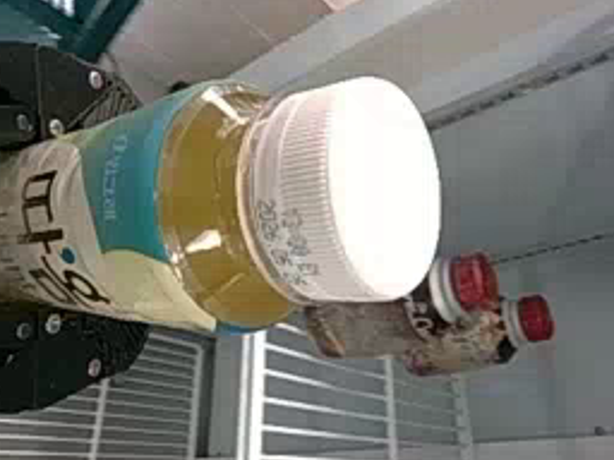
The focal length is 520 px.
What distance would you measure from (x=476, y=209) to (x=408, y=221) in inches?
16.11

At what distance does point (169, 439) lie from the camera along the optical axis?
79.8 centimetres

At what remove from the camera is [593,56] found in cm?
30.4

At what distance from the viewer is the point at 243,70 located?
36.6 cm

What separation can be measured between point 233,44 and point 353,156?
130.1cm

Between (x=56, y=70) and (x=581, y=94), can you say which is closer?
(x=56, y=70)

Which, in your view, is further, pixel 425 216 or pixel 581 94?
pixel 581 94

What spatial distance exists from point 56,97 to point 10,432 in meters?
0.641

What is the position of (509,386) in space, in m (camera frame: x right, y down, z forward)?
(0.223, 0.173, 0.564)

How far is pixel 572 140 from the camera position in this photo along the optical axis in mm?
382

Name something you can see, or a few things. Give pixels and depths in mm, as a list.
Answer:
- bottle (205, 214): 96 mm

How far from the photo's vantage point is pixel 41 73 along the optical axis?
0.133 m

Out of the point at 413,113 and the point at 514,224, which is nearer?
the point at 413,113

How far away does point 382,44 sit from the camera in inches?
11.93

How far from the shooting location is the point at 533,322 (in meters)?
0.415

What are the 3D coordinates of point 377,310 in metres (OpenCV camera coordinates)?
(0.046, 0.052, 0.337)

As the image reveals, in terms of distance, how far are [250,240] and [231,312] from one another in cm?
1.9

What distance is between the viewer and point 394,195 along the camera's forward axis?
0.304 feet
